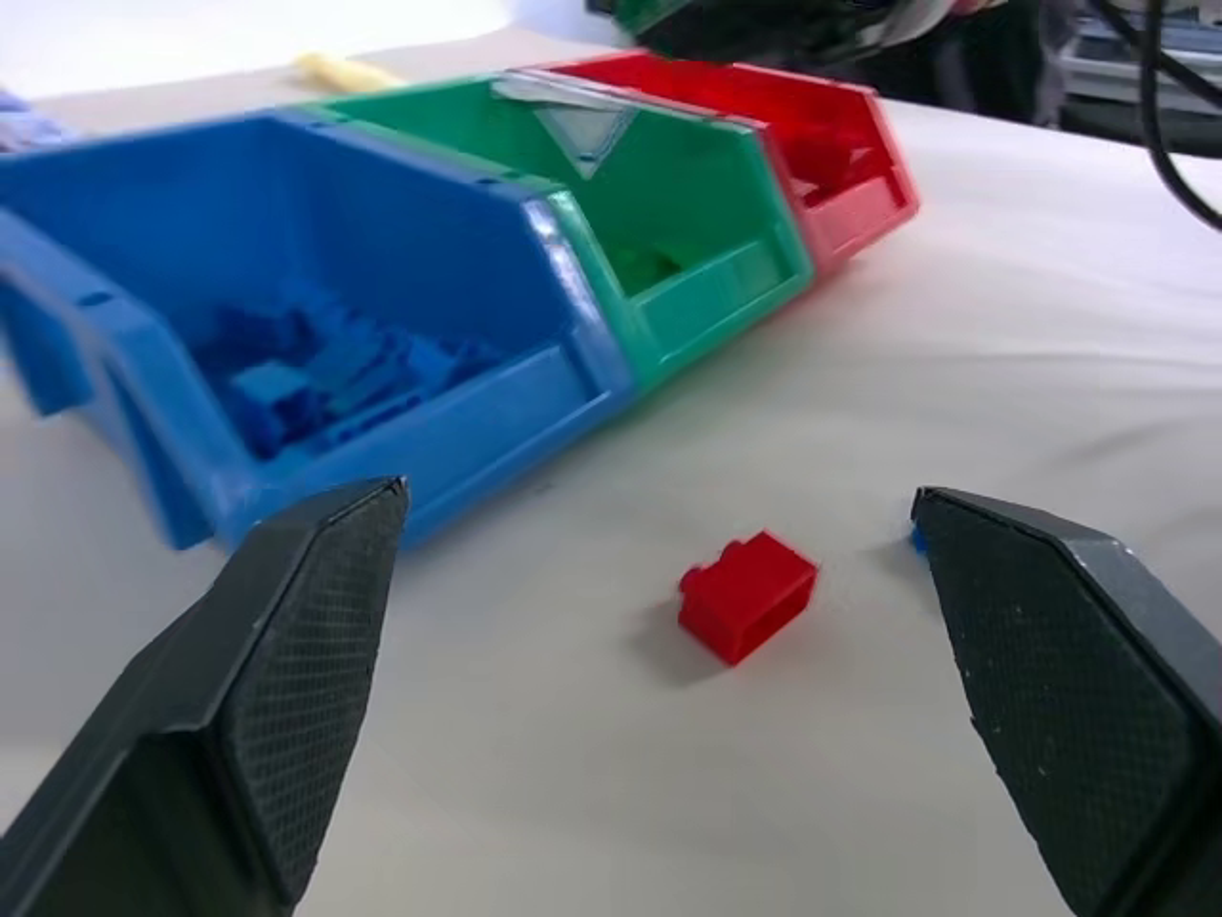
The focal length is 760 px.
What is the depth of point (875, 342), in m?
0.331
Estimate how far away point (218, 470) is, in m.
0.163
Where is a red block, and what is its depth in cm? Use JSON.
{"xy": [747, 597], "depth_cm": 19.4}
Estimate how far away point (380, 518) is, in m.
0.093
